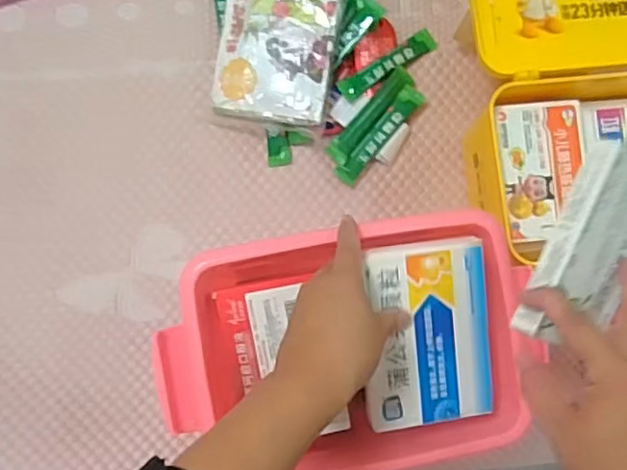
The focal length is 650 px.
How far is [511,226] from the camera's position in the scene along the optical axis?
563mm

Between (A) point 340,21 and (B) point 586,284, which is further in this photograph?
(A) point 340,21

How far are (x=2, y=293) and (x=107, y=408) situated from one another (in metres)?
0.154

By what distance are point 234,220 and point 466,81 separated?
28.3 centimetres

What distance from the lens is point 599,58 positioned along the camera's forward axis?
60.2 centimetres

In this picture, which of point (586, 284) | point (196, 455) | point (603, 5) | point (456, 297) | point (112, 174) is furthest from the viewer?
point (112, 174)

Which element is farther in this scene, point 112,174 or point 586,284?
point 112,174

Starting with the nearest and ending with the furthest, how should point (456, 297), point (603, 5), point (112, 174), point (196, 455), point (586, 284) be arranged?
point (196, 455) → point (586, 284) → point (456, 297) → point (603, 5) → point (112, 174)

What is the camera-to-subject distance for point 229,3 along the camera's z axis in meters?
0.672

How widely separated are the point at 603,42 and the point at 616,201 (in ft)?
0.878

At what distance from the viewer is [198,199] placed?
0.683m

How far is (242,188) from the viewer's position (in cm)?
68.4

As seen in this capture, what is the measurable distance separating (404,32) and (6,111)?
408 mm

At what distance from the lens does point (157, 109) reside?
688 millimetres

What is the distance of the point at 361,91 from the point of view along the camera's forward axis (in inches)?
26.15

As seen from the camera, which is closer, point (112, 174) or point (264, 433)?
point (264, 433)

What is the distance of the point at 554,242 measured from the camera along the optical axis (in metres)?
0.404

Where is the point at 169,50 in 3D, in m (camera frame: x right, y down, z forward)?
(-0.143, -0.185, 0.693)

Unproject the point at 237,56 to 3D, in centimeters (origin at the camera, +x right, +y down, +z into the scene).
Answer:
(-7.1, -17.2, 65.8)

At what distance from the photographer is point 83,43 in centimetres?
68.8

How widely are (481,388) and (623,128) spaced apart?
0.994 ft

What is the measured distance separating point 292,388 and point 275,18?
404 millimetres

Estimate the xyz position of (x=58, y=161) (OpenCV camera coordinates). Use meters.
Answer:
(-0.251, -0.070, 0.679)
